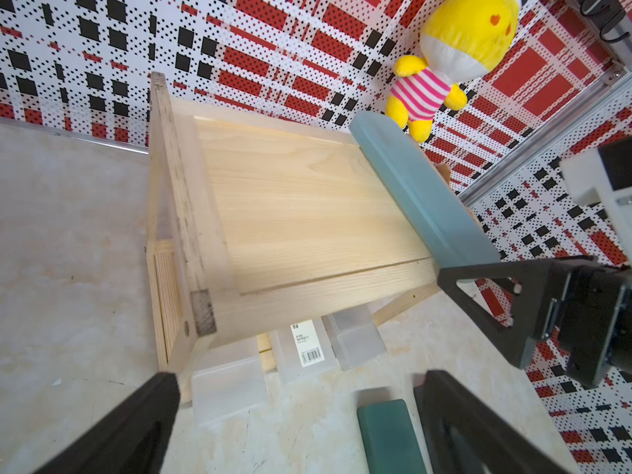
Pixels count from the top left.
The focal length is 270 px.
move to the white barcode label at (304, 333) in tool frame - Right: 0.3 inches, down: 6.7 inches, forward: 7.3 inches.
